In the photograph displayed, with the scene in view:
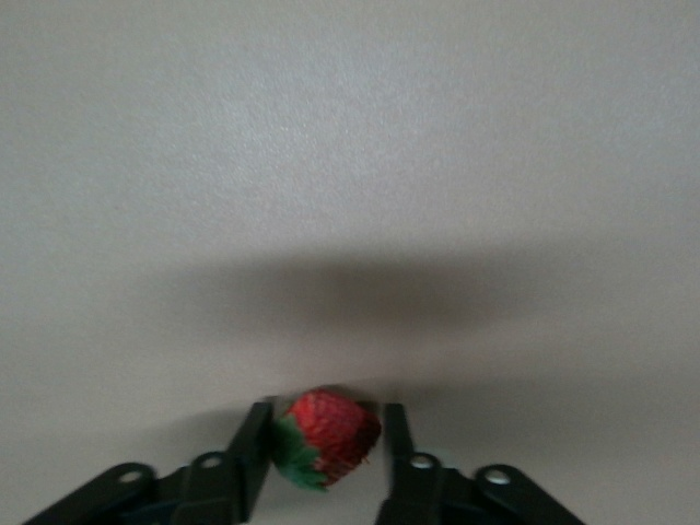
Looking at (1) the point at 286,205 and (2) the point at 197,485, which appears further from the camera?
(1) the point at 286,205

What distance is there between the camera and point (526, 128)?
0.482 feet

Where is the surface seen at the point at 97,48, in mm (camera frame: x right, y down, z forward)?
(-87, -75, 143)

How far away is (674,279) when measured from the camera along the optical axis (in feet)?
0.503

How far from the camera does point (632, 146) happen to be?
148mm

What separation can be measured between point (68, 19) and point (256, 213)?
90 mm

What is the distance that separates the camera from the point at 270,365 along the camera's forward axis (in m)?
0.157

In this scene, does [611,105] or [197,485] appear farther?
[611,105]

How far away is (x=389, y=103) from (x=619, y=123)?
0.081 m

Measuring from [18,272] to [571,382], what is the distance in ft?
0.681

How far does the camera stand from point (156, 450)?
0.160 m

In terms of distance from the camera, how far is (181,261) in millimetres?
152

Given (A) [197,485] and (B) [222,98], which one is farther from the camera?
(B) [222,98]

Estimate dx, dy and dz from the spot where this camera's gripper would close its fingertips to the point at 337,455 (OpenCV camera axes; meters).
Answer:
(0.005, 0.000, -0.025)

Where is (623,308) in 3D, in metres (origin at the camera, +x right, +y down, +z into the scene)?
(0.100, 0.015, 0.155)

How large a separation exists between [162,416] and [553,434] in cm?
14.9

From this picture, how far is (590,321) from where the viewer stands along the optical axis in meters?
0.155

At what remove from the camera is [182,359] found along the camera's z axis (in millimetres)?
156

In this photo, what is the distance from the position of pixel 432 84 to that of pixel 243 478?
141 mm

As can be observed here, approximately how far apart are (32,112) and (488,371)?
0.612ft

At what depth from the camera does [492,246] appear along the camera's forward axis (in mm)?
152

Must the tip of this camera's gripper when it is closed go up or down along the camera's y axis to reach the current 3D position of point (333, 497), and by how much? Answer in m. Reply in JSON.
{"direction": "down", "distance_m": 0.026}

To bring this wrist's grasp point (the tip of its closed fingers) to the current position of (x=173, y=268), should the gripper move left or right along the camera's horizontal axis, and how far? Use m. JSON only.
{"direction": "left", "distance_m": 0.055}

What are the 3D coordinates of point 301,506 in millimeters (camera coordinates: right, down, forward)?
(-20, 93, 163)

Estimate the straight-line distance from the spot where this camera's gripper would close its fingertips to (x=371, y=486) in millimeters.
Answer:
28
